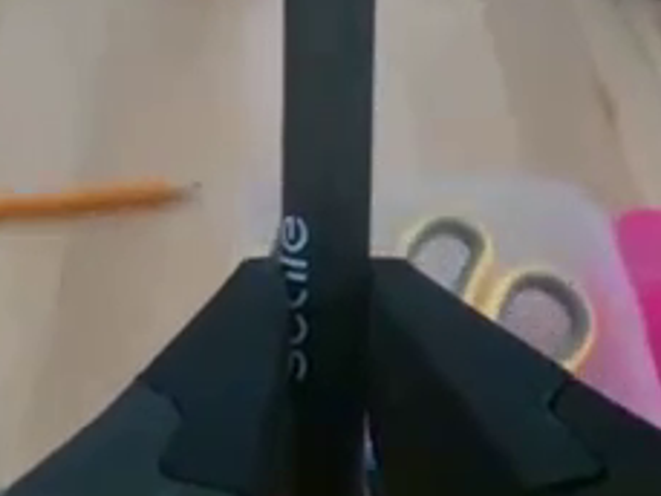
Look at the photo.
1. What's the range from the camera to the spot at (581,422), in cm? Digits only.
7.2
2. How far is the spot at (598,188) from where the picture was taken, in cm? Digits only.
41.7
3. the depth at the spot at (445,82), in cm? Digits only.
44.2
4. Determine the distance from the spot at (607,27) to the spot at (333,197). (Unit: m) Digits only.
0.431
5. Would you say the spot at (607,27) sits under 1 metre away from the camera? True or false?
True
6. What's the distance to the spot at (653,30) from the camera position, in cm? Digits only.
49.7
